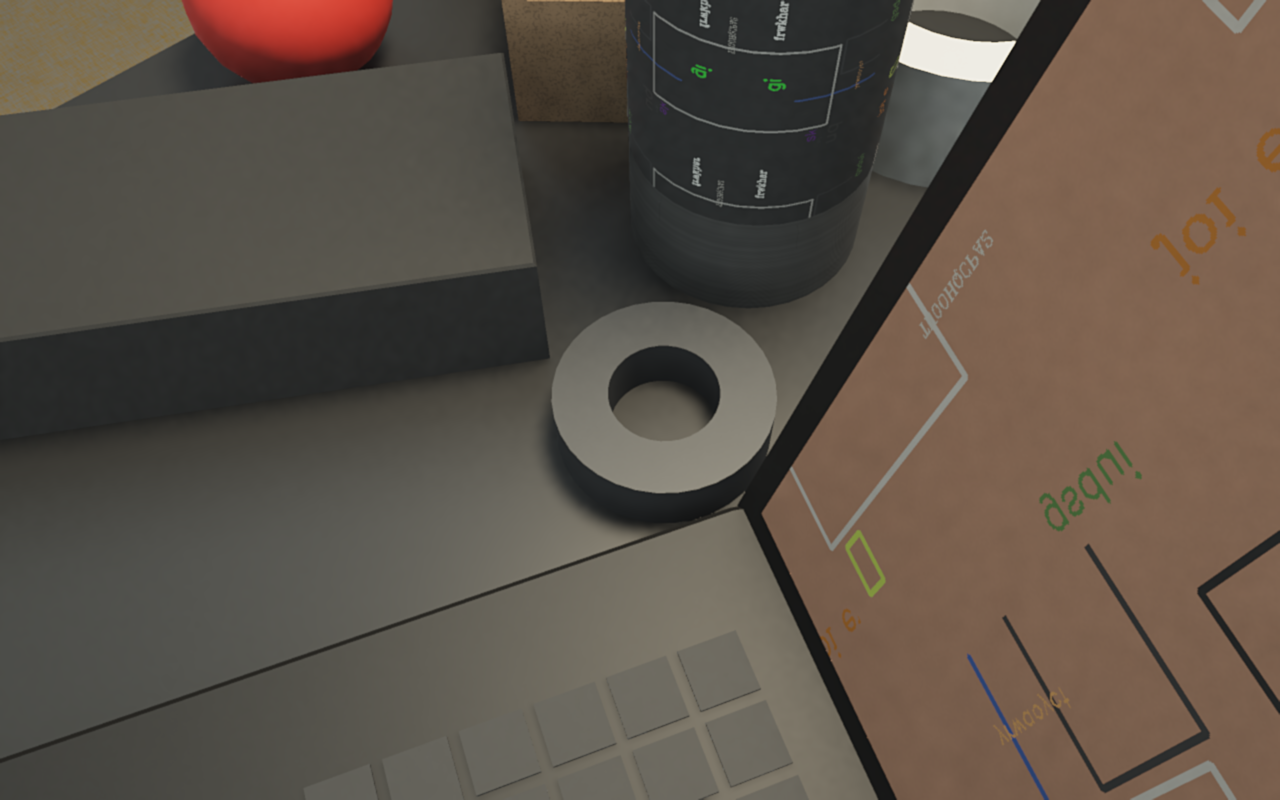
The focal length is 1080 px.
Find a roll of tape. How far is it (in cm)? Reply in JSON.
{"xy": [672, 356], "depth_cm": 31.7}
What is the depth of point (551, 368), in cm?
33.2
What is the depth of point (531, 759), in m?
0.258
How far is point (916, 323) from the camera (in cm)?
21.2
